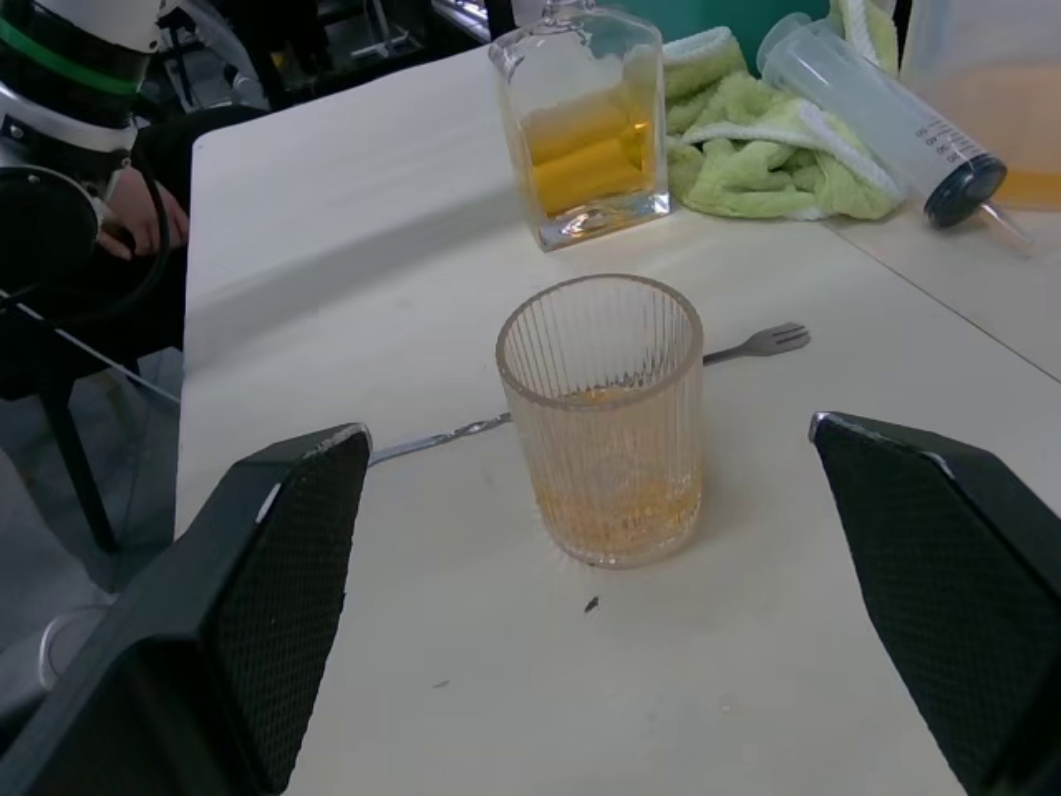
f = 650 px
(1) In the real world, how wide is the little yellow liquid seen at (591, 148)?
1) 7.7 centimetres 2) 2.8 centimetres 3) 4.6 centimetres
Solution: 1
